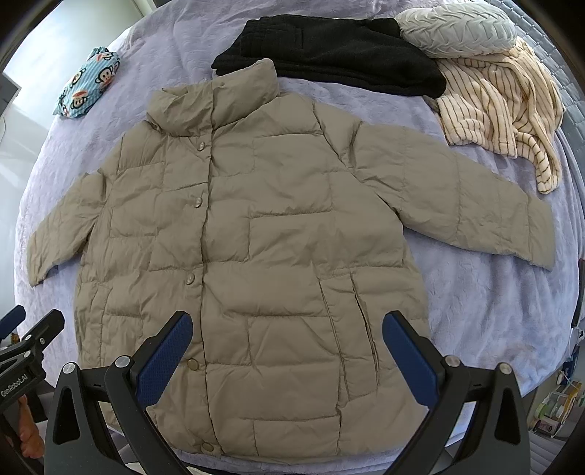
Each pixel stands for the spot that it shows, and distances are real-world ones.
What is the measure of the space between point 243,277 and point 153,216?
159 millimetres

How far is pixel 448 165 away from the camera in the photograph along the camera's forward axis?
0.263 m

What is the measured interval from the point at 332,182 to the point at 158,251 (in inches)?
9.62

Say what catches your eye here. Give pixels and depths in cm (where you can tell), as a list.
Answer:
- black garment [329, 48]
- grey cushion [456, 26]
- tan quilted puffer jacket [263, 238]: 25.4 cm
- slanted pocket [347, 311]: 23.1 cm
- cream striped garment [501, 109]

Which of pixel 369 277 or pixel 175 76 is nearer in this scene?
pixel 369 277

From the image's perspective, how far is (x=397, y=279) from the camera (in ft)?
0.792

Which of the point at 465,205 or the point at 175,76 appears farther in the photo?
the point at 175,76

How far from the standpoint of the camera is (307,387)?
0.205 metres

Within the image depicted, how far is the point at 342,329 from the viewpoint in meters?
0.224

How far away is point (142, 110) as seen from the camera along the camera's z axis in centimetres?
34.7

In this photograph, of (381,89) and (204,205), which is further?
(381,89)

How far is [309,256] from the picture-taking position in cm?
24.7

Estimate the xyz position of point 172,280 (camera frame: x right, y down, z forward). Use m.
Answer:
(-0.143, 0.040, 0.243)

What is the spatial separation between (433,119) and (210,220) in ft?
1.446

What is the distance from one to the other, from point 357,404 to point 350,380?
37 mm

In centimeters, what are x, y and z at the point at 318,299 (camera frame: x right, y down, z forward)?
(3.2, 5.6, 23.3)

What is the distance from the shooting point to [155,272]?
0.249 m

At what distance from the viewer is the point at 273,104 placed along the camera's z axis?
0.288m
